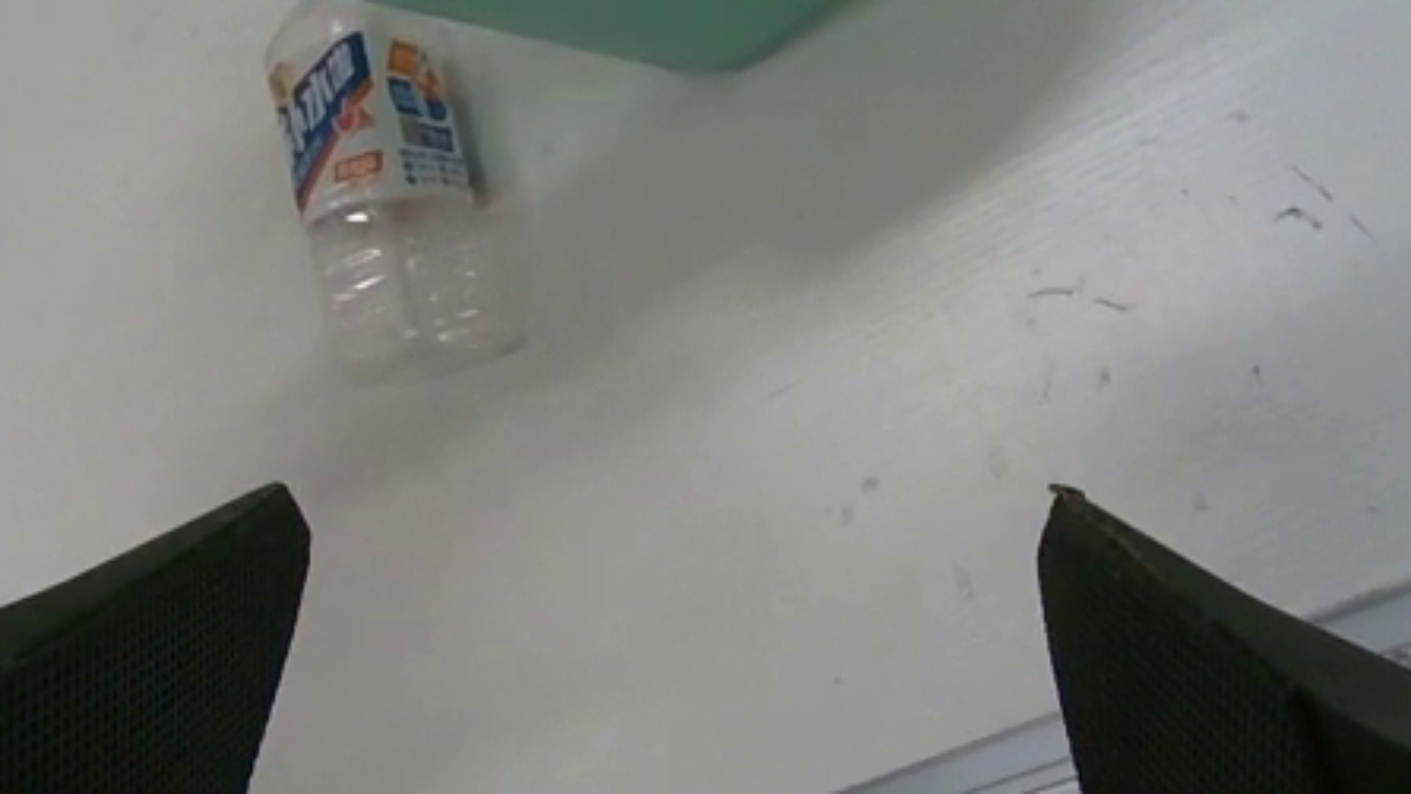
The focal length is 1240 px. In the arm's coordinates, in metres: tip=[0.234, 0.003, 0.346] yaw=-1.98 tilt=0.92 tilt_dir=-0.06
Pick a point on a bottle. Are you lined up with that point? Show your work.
Bottle: pixel (412, 257)
Spot straight below the gripper: (1079, 387)
Offset right in the image ≈ -0.267 m
Offset up in the image ≈ 0.049 m
Image right, in the arm's axes = (cos(yaw), sin(yaw)) = (cos(-1.98), sin(-1.98)) = (-0.398, -0.917)
Image up, in the arm's axes = (-sin(yaw), cos(yaw)) = (0.917, -0.398)
Move = offset right × image right + offset up × image up = -0.267 × (-0.398, -0.917) + 0.049 × (0.917, -0.398) = (0.151, 0.225) m
New position = tip + move = (0.234, 0.003) + (0.151, 0.225) = (0.385, 0.228) m
Length of the move = √(0.151² + 0.225²) = 0.271 m
Lined up (within 0.02 m)? 0.271 ≥ 0.02, so no
